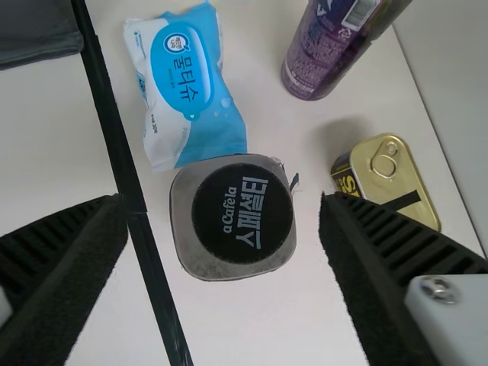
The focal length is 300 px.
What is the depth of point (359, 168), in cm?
25.1
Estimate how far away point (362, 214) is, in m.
0.10
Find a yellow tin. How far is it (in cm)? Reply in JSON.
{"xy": [378, 171], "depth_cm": 25.2}
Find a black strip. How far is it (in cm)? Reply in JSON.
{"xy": [112, 129], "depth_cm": 27.8}
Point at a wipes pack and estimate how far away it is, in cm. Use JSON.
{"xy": [194, 123], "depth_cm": 23.6}
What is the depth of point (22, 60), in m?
0.27
